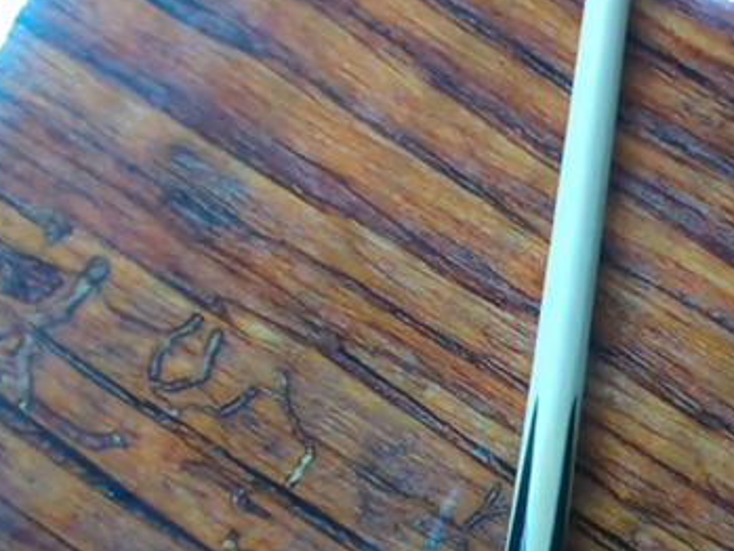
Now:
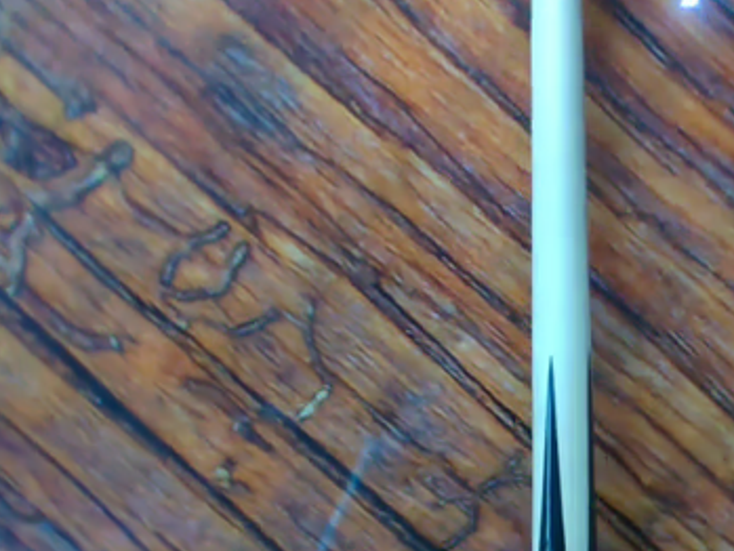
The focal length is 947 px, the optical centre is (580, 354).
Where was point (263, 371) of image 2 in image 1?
[251, 444]
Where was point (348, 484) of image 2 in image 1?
[343, 539]
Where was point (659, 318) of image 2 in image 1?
[610, 338]
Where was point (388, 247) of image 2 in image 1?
[346, 312]
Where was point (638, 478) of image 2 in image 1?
[614, 493]
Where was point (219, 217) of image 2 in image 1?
[192, 310]
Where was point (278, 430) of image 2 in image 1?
[272, 497]
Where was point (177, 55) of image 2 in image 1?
[134, 170]
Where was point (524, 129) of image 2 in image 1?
[455, 181]
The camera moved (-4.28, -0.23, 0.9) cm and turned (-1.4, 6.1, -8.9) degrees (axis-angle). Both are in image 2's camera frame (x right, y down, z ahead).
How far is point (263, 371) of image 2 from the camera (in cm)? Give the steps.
Same point in image 1: (251, 444)
Lens distortion: small
Corrected for the turn = (251, 444) rotated by (1.4, -6.1, 8.9) degrees = (125, 362)
Shift in x = 125 - 263 = -138 px
Pixels from centre = 125 - 580 = -455 px
Depth = (focal length * move right - pixels from centre * move ahead) / shift = (947 * (-4.28) - (-455) * 0.9) / (-138) = (-4053.16 - (-409.5)) / (-138) = -3643.66 / (-138) = 26.4 cm
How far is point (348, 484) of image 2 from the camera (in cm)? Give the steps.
Same point in image 1: (343, 539)
Lens distortion: small
Corrected for the turn = (343, 539) rotated by (1.4, -6.1, 8.9) degrees = (209, 473)
Shift in x = 209 - 348 = -139 px
Pixels from centre = 209 - 580 = -371 px
Depth = (focal length * move right - pixels from centre * move ahead) / shift = (947 * (-4.28) - (-371) * 0.9) / (-139) = (-4053.16 - (-333.9)) / (-139) = -3719.26 / (-139) = 26.8 cm
